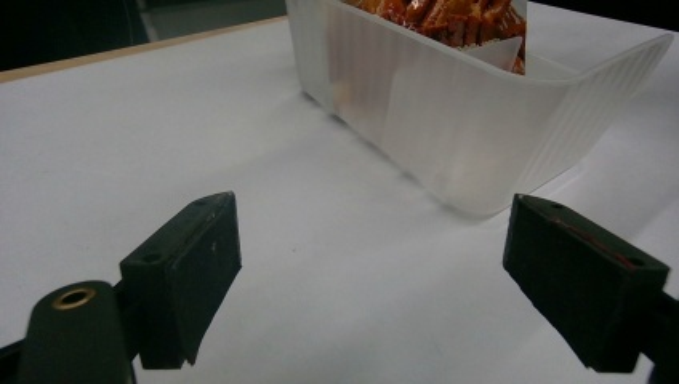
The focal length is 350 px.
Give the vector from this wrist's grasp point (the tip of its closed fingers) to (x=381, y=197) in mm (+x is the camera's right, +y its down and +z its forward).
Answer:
(18, -4, 113)

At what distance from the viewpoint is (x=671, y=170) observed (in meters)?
0.251

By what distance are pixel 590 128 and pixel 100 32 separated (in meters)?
1.851

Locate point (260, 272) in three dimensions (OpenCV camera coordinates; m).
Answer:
(-0.042, 0.043, 0.185)

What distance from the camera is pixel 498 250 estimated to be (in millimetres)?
197

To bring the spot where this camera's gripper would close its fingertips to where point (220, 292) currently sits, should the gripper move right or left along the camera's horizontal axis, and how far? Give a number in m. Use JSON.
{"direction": "left", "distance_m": 0.039}

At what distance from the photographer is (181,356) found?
69 millimetres

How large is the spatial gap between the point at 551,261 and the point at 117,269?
200 millimetres

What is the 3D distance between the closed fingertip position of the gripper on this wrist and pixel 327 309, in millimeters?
77

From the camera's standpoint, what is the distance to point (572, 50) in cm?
40.9

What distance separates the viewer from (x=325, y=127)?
0.285 meters

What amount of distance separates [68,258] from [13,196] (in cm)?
7.9

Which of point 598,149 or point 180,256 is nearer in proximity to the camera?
point 180,256

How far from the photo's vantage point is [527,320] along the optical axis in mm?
166

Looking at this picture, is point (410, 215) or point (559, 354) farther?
point (410, 215)

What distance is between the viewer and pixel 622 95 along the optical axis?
0.202m

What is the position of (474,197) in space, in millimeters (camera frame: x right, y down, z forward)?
(78, 3, 201)

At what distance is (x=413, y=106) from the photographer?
0.204 meters

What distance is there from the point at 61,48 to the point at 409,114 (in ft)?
5.377

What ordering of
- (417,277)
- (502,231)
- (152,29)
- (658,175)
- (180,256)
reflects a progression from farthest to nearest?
(152,29)
(658,175)
(502,231)
(417,277)
(180,256)

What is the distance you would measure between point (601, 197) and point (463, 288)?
5.09 inches

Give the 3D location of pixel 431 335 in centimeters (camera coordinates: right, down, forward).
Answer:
(4.3, 6.6, 16.1)

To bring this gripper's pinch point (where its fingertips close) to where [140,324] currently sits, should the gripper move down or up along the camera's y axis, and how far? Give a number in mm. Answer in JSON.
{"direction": "down", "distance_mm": 17}

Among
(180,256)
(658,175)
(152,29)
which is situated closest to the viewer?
(180,256)

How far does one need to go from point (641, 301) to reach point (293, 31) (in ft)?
0.928

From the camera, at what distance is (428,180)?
0.736 ft
